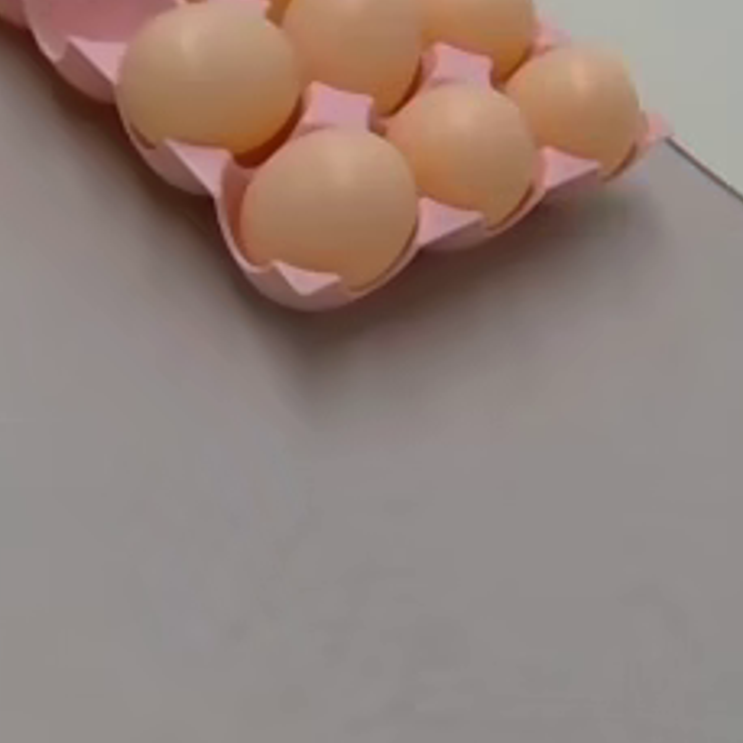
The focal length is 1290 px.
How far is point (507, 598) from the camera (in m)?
0.26
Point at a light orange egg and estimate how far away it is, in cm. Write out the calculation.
Position in the image: (206, 76)
Edge pixels: (120, 64), (300, 86)
Apparent span = √((300 - 120)² + (86 - 64)²) = 181 px
Physical span ≈ 4.4 cm
Distance = focal length · physical span / apparent span = 1290 · 4.4 / 181 = 31.4 cm
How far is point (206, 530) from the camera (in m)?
0.26
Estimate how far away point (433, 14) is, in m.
0.36
